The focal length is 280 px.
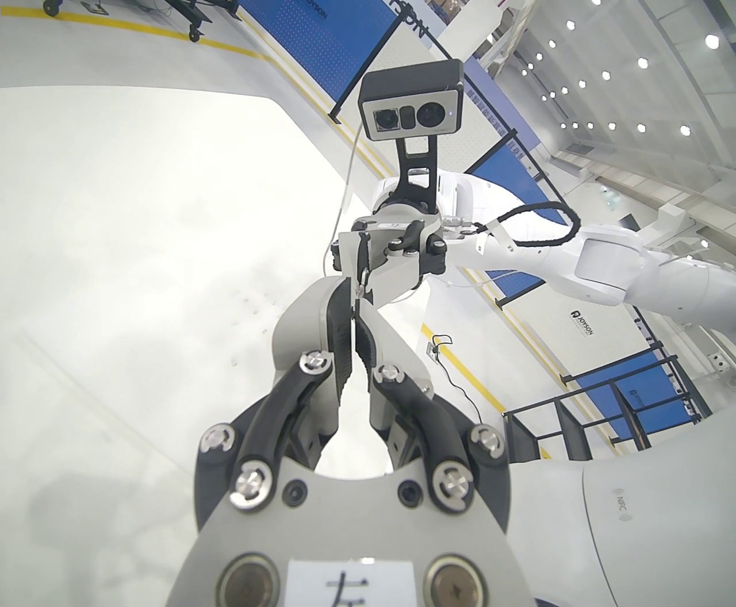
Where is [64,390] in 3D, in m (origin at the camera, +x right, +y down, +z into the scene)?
(-0.205, 0.060, 0.177)

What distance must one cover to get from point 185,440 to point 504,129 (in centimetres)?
325.2

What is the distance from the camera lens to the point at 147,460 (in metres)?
0.193

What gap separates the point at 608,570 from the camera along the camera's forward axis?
10.60 inches

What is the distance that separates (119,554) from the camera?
0.158 m

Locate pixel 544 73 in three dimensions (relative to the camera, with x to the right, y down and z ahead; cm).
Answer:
(398.8, -491.9, 545.0)

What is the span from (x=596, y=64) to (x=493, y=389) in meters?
5.950

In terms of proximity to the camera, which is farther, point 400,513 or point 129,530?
point 129,530

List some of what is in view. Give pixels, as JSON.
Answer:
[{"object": "thin key", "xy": [360, 289]}]

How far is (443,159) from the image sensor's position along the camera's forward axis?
2.807 metres

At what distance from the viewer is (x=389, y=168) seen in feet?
9.993

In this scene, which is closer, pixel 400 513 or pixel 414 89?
pixel 400 513

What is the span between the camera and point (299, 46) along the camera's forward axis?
2.619 m

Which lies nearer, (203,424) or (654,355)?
(203,424)

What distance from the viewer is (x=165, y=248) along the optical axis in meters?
0.277

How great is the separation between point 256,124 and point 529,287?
142.67 inches

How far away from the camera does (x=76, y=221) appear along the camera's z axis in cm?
22.8

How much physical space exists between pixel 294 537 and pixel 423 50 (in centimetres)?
331.9
